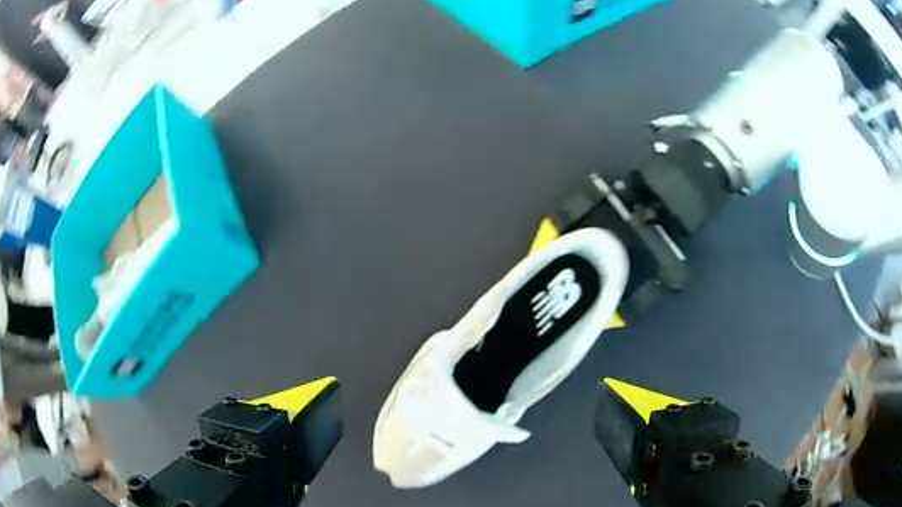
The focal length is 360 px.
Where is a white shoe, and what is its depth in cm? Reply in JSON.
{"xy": [460, 401], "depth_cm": 24.4}
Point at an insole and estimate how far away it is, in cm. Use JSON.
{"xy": [562, 292], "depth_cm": 31.6}
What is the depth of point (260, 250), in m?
0.391
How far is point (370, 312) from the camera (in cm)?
36.3
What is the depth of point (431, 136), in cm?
41.0
